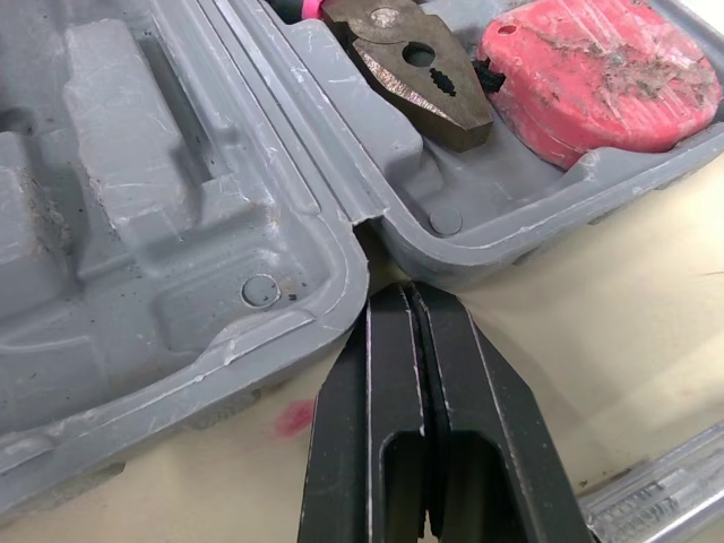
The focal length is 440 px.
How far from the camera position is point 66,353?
3.29 inches

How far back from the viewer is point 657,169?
100 mm

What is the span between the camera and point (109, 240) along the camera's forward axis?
94 mm

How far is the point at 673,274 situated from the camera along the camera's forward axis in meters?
0.111

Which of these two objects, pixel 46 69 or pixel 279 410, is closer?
pixel 279 410

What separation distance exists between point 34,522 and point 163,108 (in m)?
0.086

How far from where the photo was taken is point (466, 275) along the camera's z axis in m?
0.090

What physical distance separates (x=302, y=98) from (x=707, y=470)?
0.394 feet

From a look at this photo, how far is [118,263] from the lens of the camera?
92 mm

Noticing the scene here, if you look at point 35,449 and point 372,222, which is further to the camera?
point 372,222

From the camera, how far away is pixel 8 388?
0.079 metres

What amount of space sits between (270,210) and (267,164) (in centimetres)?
1.1

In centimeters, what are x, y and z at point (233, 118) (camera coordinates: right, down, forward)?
(-3.0, -3.5, 10.1)

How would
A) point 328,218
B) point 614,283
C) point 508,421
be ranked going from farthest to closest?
point 614,283 → point 328,218 → point 508,421

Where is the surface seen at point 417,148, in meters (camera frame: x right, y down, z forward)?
(0.012, -0.029, 0.103)

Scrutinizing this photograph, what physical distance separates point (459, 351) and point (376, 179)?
0.133ft

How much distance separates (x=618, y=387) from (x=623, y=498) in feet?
0.075

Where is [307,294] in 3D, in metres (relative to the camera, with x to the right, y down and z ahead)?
(-0.012, 0.005, 0.096)

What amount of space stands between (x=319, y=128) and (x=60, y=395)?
0.074 m

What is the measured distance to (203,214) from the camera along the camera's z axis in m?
0.094

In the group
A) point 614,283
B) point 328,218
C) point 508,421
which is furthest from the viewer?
point 614,283

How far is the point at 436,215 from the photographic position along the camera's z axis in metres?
0.108
